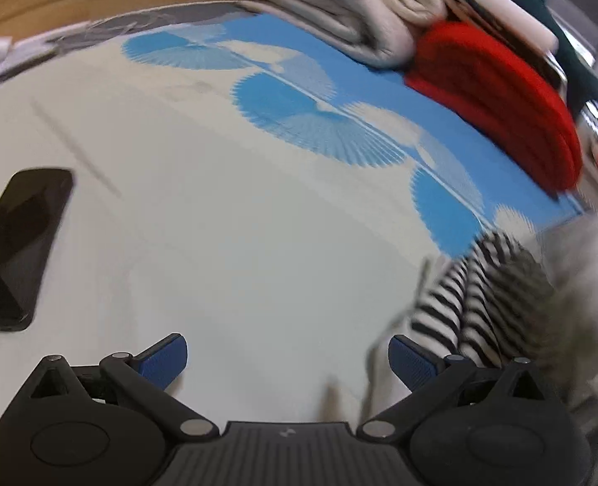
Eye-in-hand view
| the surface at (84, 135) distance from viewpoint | 285 millimeters |
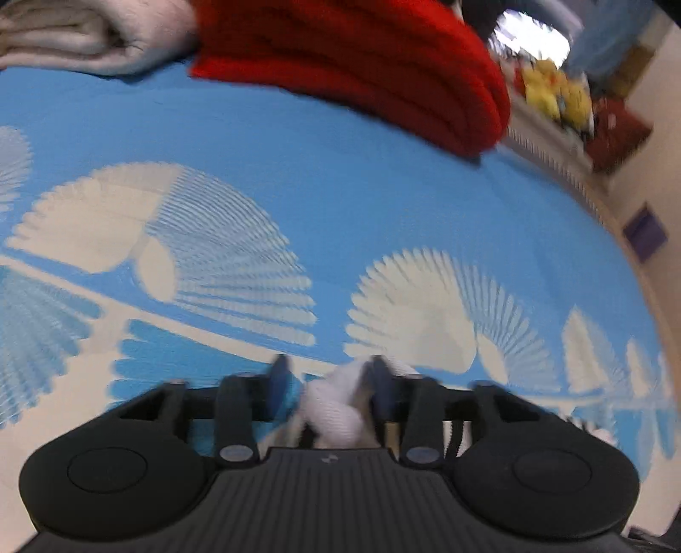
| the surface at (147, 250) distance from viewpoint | 207 millimeters |
